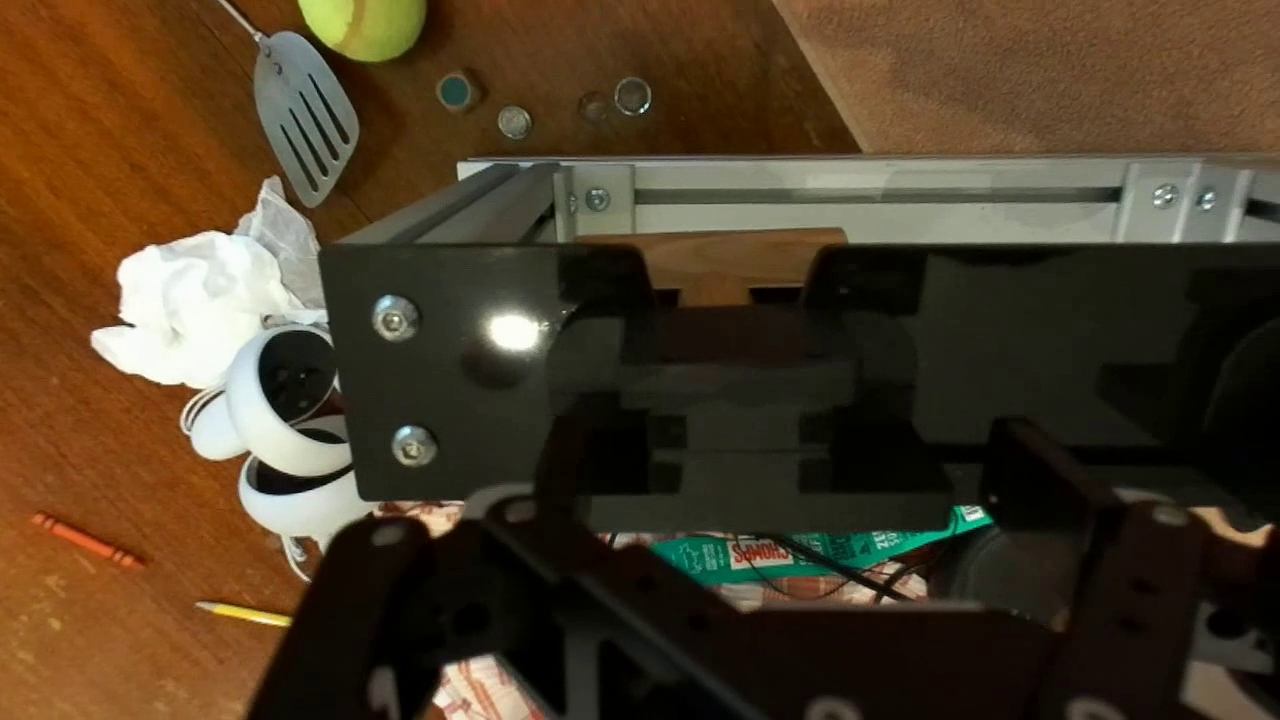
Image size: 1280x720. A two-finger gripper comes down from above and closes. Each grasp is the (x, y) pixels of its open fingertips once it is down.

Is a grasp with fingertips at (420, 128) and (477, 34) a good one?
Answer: Yes

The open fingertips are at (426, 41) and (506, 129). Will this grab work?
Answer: Yes

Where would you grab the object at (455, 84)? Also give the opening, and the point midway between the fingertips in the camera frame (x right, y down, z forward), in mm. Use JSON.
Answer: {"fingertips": [[459, 53], [464, 130]], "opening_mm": 42, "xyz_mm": [-106, -157, 426]}

